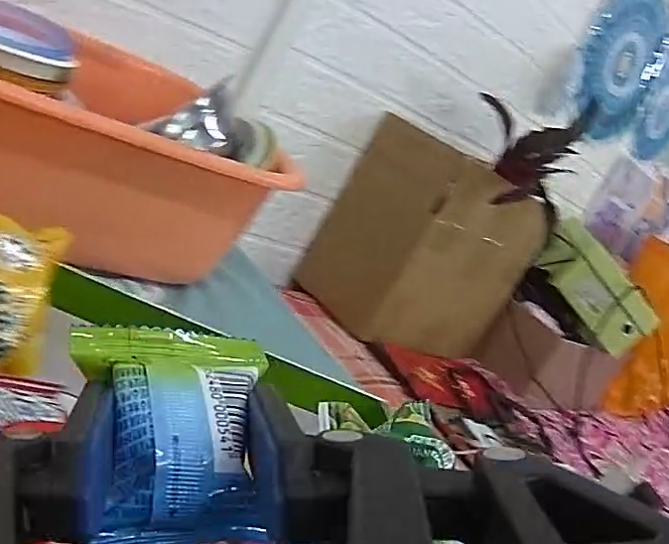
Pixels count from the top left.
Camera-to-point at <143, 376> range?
13.8cm
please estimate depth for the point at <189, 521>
13.4cm
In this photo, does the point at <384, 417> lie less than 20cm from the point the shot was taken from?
No
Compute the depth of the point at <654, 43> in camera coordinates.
116.7cm
